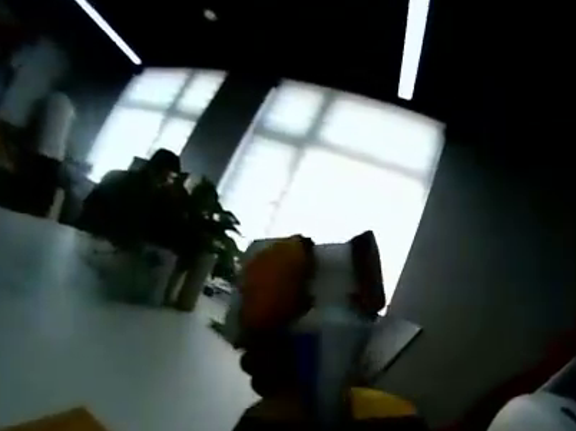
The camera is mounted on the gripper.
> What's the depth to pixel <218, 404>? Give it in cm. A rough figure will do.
35 cm
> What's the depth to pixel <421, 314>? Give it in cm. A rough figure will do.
214 cm
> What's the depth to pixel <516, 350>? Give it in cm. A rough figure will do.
166 cm
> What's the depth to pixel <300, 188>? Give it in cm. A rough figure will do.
283 cm
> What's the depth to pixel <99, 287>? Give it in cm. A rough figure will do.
60 cm
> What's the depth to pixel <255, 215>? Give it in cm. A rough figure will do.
286 cm
